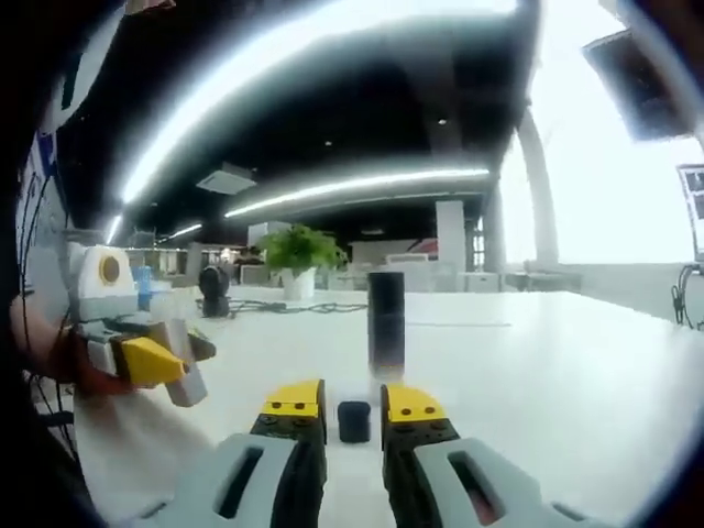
The image puts the surface at 486,92 at a depth of 1.7 m.
In the comparison between the surface at 498,129 and the surface at 375,175, the closer to the camera is the surface at 498,129.
Seen from the camera, the surface at 449,111 lies at a depth of 2.1 m.
